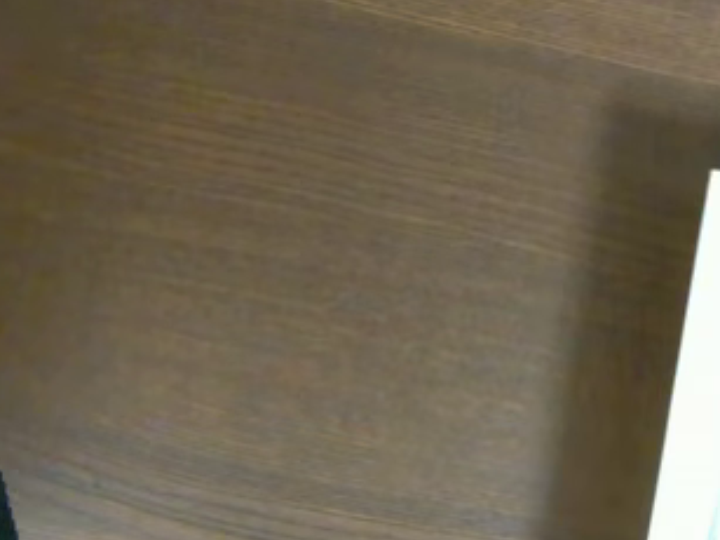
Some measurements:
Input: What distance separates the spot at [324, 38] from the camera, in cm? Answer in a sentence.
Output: The spot at [324, 38] has a depth from the camera of 38.3cm.
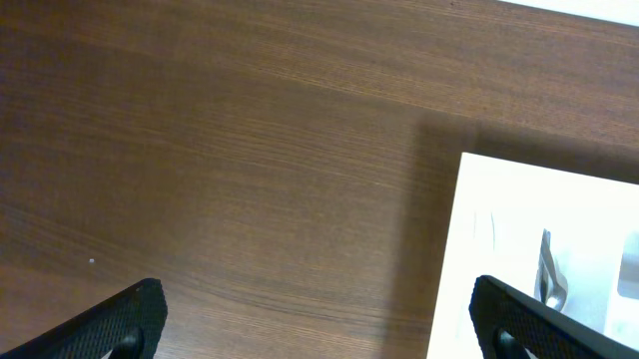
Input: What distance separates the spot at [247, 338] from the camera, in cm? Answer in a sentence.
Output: The spot at [247, 338] has a depth from the camera of 37.3cm.
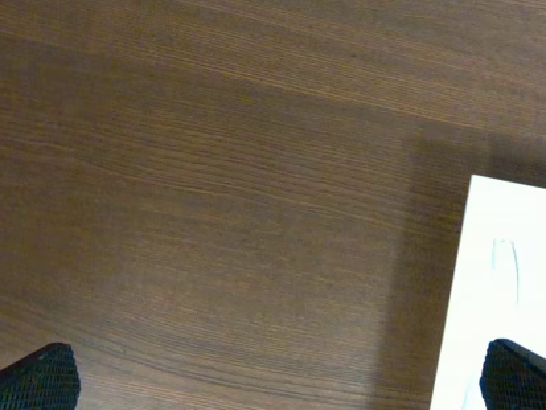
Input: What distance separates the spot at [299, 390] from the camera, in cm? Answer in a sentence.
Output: The spot at [299, 390] has a depth from the camera of 37.1cm.
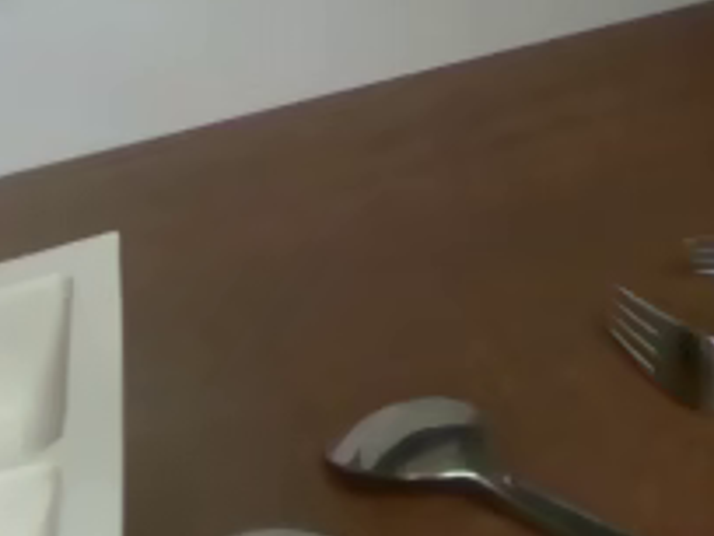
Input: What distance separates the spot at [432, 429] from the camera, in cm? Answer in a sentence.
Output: The spot at [432, 429] has a depth from the camera of 37.8cm.
